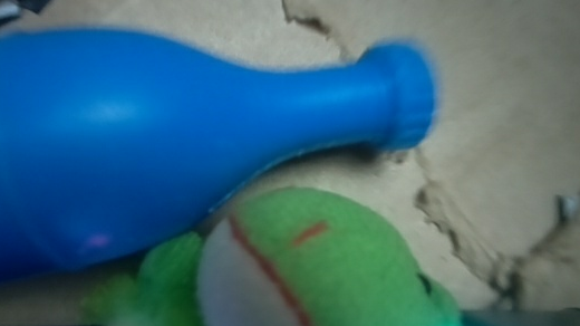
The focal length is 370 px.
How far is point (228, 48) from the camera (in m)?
0.069
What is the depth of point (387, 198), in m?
0.070
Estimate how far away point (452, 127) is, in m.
0.070
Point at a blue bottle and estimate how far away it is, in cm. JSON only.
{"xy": [80, 147], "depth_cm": 4.2}
